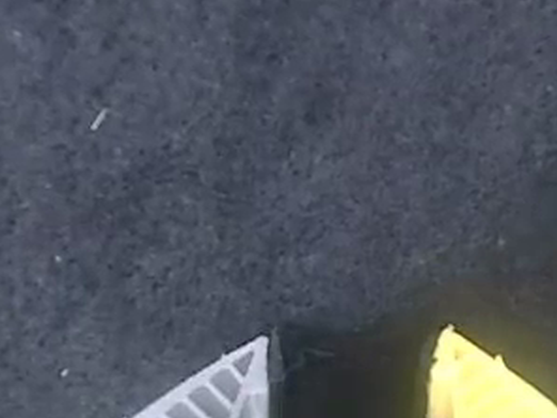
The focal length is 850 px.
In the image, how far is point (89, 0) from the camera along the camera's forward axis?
11.3cm

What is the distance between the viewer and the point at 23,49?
0.115 meters

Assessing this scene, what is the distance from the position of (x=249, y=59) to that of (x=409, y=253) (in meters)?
0.034

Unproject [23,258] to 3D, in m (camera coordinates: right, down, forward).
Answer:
(-0.035, 0.007, 0.121)

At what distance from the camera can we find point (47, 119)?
117mm

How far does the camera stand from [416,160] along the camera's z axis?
114mm

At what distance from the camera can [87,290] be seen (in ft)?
0.399

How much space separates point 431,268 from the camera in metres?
0.117

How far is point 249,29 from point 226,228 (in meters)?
0.027

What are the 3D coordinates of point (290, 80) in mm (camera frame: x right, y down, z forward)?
(2, -17, 113)

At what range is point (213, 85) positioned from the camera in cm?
11.4

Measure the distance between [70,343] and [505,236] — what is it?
0.063 m

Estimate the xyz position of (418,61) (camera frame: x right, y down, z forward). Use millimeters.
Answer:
(18, -19, 111)

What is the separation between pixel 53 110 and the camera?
0.382 feet

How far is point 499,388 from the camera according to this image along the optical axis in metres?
0.105

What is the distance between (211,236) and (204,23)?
2.8cm

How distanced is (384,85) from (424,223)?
19mm

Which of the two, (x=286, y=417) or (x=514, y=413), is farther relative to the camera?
(x=286, y=417)
